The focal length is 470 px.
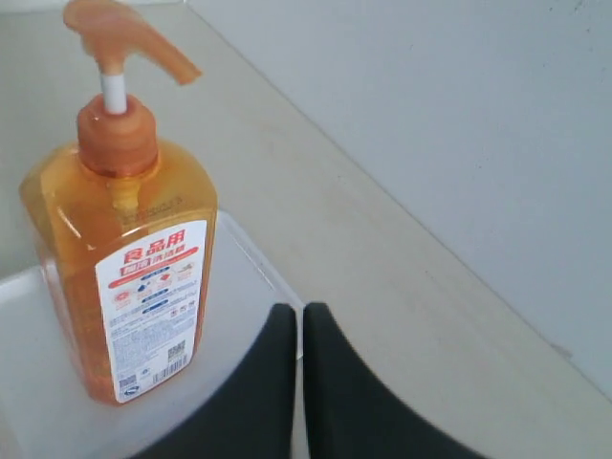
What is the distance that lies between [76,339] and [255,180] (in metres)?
0.318

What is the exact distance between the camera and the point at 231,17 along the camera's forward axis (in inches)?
30.44

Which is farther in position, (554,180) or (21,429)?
(554,180)

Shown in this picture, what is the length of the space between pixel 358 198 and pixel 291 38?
0.255 metres

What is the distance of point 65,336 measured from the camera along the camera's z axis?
0.384m

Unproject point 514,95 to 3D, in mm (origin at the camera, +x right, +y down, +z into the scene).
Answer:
(194, -105, 438)

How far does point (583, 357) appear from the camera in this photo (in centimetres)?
46.6

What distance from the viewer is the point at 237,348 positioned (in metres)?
0.410

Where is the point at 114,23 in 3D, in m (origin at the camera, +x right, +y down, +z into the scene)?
(-0.078, -0.077, 0.196)

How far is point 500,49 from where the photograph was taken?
0.434 meters

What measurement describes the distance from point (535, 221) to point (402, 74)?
0.696 ft

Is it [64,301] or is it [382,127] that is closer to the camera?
[64,301]

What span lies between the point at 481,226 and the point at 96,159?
410mm

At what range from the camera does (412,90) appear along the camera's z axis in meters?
0.528

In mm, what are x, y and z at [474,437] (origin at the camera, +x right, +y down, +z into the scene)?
(145, 195, 406)

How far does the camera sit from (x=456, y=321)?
0.491m

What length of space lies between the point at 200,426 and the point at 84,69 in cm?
69.6

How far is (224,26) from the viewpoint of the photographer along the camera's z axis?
31.52 inches

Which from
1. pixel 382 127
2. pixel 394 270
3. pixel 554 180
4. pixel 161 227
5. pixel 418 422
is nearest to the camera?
pixel 418 422

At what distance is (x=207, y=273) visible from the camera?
0.989 ft

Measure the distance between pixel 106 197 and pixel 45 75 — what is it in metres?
0.501

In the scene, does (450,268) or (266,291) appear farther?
(450,268)

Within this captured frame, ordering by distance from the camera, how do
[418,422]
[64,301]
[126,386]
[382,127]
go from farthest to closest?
[382,127], [126,386], [64,301], [418,422]
